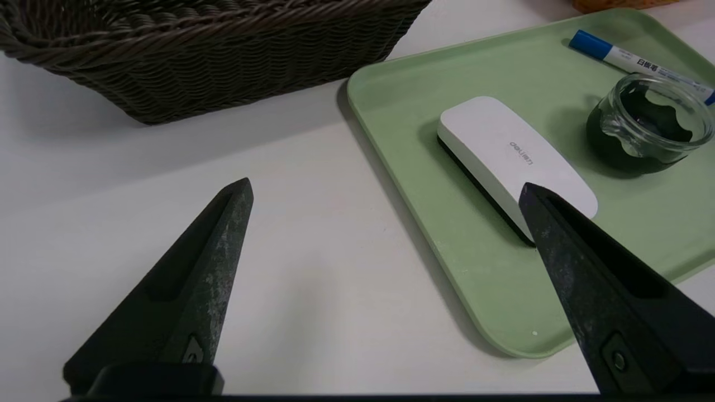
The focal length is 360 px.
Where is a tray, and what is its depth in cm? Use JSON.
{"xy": [520, 67], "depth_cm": 36.2}
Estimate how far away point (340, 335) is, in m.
0.224
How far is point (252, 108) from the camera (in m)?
0.311
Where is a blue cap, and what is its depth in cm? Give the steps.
Pixel: (587, 43)
Endpoints: (573, 37), (607, 53)
Size in the image = sqrt((607 - 573)^2 + (53 - 37)^2) = 38 px
True size ≈ 3.7 cm
Distance = focal length * true size / size in the image = 360 * 3.7 / 38 = 35.1 cm
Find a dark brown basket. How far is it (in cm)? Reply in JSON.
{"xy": [182, 59], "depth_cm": 23.0}
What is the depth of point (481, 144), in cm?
26.7
